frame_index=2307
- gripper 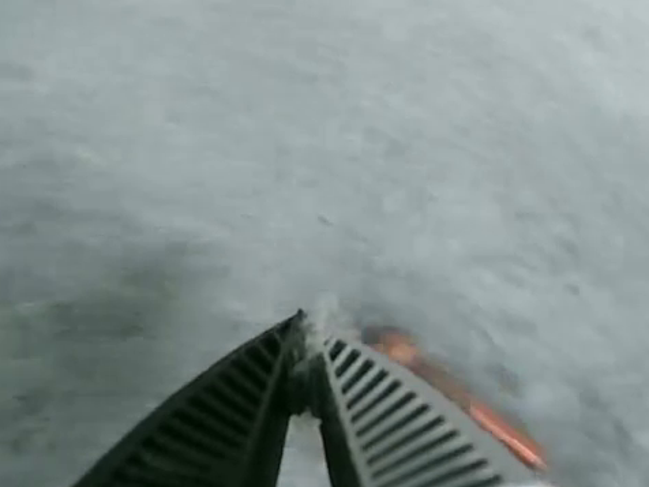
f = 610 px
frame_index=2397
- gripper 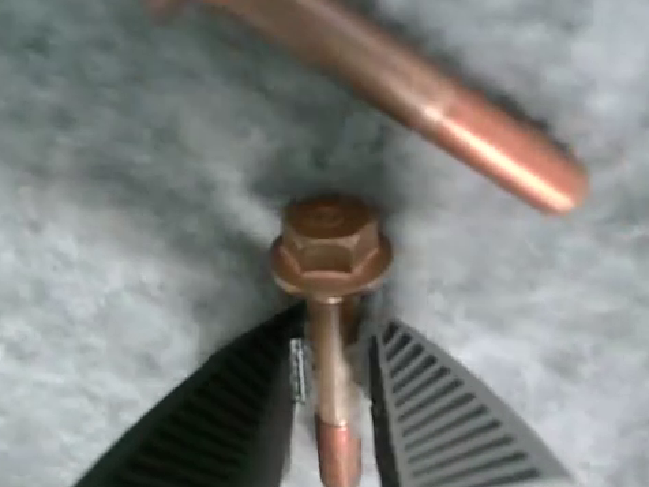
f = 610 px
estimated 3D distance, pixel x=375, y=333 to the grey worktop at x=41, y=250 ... 6.6 centimetres
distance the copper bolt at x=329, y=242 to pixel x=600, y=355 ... 6.2 centimetres
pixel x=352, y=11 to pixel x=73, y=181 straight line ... 6.0 centimetres
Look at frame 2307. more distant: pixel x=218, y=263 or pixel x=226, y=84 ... pixel x=226, y=84
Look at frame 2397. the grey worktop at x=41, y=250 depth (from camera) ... 12.1 centimetres
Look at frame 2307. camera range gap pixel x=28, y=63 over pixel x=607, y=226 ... 5.4 centimetres
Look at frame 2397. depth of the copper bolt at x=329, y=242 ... 9.5 centimetres
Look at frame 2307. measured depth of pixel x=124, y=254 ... 27.3 centimetres
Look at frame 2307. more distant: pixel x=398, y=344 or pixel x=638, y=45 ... pixel x=638, y=45
